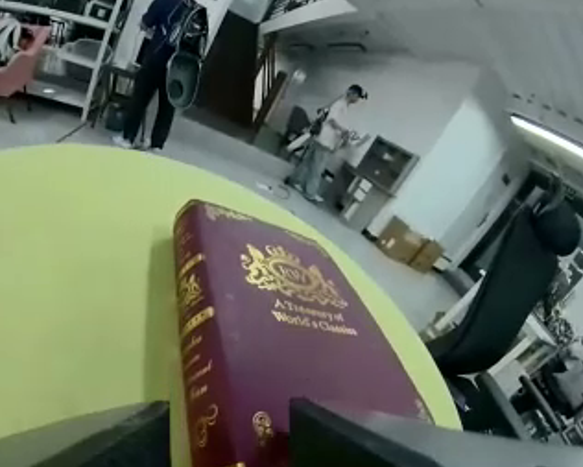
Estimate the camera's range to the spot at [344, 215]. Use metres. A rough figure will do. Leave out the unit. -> 4.0
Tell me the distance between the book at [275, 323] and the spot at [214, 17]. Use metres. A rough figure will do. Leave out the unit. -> 5.8
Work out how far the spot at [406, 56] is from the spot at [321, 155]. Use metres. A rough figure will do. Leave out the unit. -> 2.3
